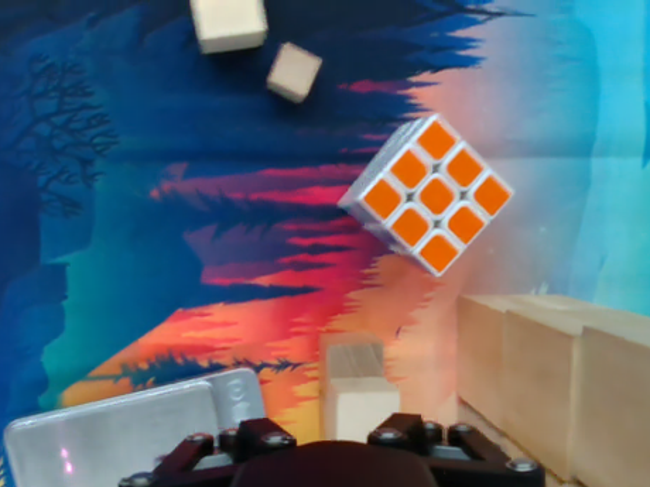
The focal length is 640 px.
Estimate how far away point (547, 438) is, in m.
0.265
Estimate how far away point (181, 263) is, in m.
0.335
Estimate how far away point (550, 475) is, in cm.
26.6
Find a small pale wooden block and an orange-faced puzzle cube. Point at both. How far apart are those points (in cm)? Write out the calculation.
Small pale wooden block: pixel (297, 64), depth ≈ 31.6 cm
Orange-faced puzzle cube: pixel (426, 196), depth ≈ 29.6 cm
Difference across the image ≈ 9.1 cm
Depth difference = 31.6 − 29.6 = 2.0 cm
Distance = √(difference across the image² + depth difference²) = √(9.1² + 2.0²) = 9.3 cm
